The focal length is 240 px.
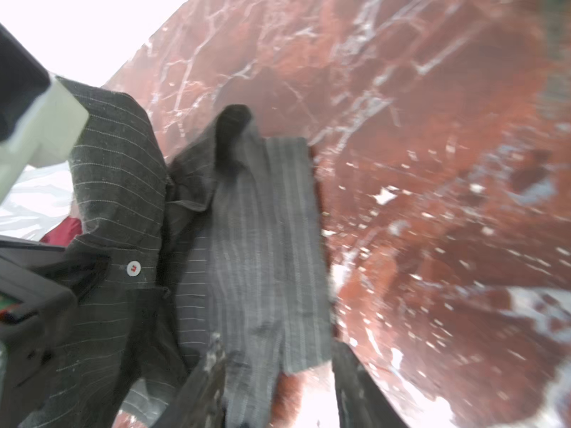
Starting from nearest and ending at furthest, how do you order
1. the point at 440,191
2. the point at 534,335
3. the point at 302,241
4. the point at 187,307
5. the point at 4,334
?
the point at 4,334 → the point at 534,335 → the point at 440,191 → the point at 302,241 → the point at 187,307

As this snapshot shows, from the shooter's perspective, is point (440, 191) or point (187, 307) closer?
point (440, 191)

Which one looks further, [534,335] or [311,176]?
[311,176]

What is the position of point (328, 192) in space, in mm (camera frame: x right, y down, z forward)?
(35, -17, 202)

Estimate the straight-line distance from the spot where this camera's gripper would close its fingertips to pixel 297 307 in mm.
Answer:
91

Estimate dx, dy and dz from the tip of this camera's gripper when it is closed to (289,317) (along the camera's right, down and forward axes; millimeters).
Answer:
(8, 23, 91)

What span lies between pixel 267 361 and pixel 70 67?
2.657 ft

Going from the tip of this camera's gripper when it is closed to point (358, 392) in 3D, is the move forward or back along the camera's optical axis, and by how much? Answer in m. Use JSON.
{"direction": "back", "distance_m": 0.026}

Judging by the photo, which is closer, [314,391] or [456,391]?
[456,391]

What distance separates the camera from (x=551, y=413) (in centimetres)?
11.8

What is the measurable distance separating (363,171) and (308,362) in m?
0.14

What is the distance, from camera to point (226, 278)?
229 millimetres

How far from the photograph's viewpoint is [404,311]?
0.16 metres

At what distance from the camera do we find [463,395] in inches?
5.31

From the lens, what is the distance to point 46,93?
0.08 m

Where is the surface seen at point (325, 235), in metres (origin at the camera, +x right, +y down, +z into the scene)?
(0.032, 0.016, 0.196)

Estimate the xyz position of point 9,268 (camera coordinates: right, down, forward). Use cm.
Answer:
(-11.3, 2.1, 9.4)

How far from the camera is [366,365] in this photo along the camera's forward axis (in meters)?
0.16

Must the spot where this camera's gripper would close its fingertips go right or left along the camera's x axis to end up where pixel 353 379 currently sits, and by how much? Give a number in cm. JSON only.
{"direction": "right", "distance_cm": 2.5}

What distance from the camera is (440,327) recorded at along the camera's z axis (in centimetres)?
14.6

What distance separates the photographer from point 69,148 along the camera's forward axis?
0.10m

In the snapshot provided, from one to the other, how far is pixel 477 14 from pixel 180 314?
0.34 m

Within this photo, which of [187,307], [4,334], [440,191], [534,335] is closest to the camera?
[4,334]

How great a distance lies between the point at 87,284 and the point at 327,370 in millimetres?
171

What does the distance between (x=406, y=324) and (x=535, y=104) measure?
0.463 feet

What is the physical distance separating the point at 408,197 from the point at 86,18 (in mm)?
695

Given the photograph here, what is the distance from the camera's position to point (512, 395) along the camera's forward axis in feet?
0.41
